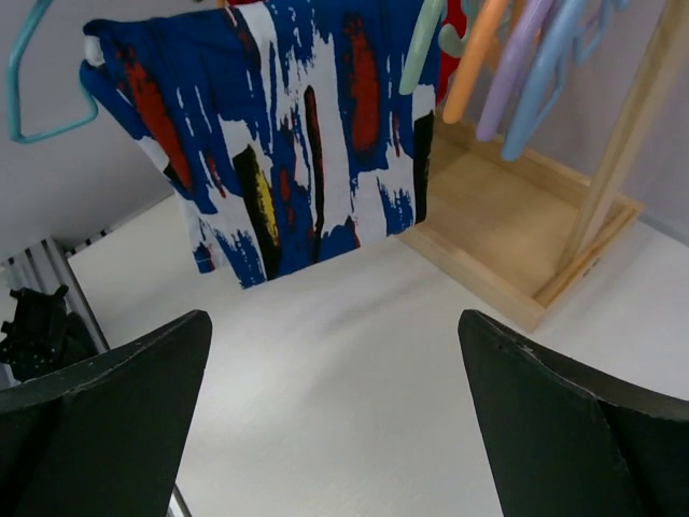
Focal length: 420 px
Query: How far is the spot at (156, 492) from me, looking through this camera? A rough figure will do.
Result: approx. 11 centimeters
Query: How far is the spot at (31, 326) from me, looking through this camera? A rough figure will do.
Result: approx. 49 centimeters
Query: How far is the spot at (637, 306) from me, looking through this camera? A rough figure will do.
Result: approx. 53 centimeters
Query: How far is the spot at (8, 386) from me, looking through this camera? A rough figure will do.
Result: approx. 58 centimeters
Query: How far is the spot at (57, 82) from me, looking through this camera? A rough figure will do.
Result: approx. 63 centimeters
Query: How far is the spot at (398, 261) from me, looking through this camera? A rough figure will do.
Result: approx. 62 centimeters
